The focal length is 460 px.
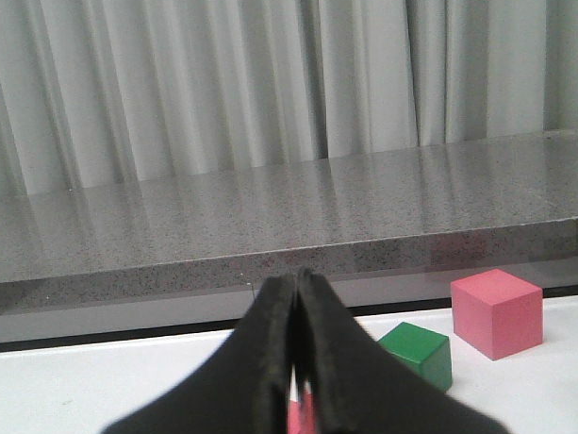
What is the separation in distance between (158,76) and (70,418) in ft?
2.846

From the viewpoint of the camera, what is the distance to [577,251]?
518 mm

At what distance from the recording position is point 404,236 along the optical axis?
0.529 m

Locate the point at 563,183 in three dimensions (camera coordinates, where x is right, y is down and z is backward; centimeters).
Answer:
(37.3, -4.6, -63.2)

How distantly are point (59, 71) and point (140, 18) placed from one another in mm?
227

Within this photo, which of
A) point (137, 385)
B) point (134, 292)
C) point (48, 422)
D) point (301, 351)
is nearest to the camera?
point (301, 351)

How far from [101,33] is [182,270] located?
31.61 inches

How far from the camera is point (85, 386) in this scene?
0.509 m

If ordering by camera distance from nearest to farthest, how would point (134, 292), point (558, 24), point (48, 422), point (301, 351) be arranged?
point (301, 351) → point (48, 422) → point (134, 292) → point (558, 24)

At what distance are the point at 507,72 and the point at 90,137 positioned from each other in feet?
3.369

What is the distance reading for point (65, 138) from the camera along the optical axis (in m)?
1.183

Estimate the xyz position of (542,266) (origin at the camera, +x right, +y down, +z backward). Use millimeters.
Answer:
(286, 55, -528)

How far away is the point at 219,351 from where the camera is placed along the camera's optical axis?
0.078 m

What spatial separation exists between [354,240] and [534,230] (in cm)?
19.6

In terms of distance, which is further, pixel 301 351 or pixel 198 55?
pixel 198 55

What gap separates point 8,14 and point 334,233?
40.05 inches

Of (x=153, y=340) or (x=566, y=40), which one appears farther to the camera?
(x=566, y=40)

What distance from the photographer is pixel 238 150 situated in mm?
1181

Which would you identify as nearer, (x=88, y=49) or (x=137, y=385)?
(x=137, y=385)

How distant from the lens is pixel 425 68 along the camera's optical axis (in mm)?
1078

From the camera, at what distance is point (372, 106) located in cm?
111.2

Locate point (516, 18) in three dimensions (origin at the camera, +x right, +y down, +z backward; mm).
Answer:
(524, -458, -1062)

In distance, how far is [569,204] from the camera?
1.798 ft
